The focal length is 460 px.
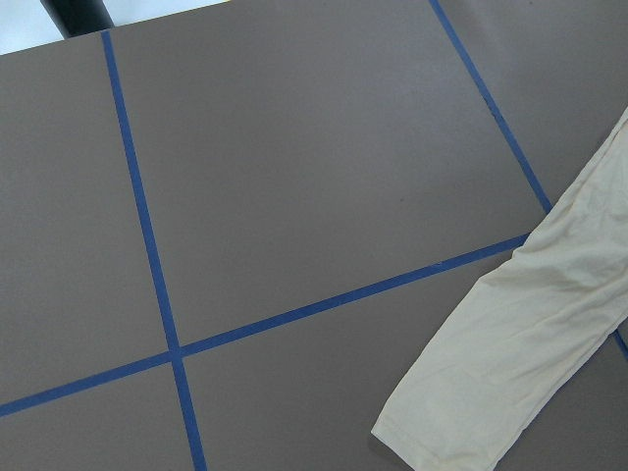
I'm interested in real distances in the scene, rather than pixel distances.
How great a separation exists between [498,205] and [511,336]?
0.448ft

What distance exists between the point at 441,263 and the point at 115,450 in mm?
346

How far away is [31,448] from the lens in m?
0.39

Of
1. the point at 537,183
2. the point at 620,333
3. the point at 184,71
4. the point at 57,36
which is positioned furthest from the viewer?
the point at 57,36

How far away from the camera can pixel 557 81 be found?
0.54m

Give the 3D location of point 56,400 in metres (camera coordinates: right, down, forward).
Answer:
(-0.232, 0.147, 0.408)

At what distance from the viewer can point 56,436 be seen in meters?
0.40

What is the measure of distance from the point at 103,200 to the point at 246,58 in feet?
0.76

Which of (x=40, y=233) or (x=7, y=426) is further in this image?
(x=40, y=233)

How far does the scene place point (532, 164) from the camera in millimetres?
497

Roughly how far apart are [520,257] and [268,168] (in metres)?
0.27

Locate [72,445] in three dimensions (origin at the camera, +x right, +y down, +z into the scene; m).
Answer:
(-0.211, 0.182, 0.395)

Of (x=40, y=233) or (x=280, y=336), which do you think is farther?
(x=40, y=233)

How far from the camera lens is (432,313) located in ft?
1.45

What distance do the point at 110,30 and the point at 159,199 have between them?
241mm

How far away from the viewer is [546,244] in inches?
18.11

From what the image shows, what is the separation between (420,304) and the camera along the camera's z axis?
0.44 meters

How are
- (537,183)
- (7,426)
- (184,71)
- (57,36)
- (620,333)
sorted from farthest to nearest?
1. (57,36)
2. (184,71)
3. (537,183)
4. (620,333)
5. (7,426)

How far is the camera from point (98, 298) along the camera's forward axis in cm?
44.0

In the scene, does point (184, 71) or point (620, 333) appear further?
point (184, 71)

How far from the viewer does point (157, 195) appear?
478 mm

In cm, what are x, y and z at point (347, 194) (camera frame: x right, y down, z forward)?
(3.6, -4.5, 48.1)

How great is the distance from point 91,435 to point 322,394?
206 millimetres
